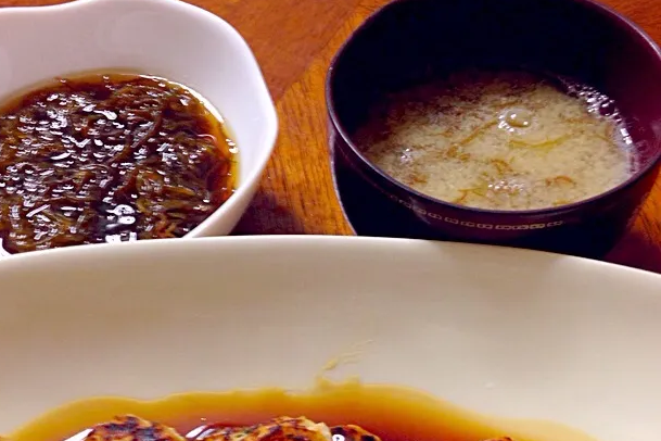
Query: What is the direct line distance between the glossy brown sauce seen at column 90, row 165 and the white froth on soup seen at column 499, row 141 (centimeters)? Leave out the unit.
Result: 13.6
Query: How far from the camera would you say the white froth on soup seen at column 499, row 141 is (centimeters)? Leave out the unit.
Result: 39.0
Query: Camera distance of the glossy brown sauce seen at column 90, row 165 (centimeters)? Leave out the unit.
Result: 41.9
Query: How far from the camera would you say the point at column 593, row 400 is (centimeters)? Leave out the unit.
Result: 37.7
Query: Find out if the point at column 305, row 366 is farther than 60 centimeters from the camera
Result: no
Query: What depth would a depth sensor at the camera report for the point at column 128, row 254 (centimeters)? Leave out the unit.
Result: 38.5
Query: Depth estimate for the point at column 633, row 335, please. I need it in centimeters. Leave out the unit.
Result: 37.3
